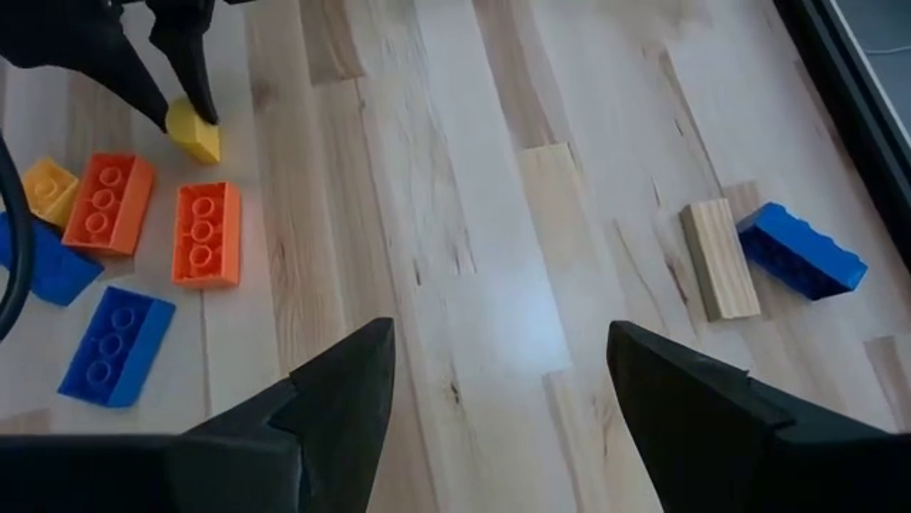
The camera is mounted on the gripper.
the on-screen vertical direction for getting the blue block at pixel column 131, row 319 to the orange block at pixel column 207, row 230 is up
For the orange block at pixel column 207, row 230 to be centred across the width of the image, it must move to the right.
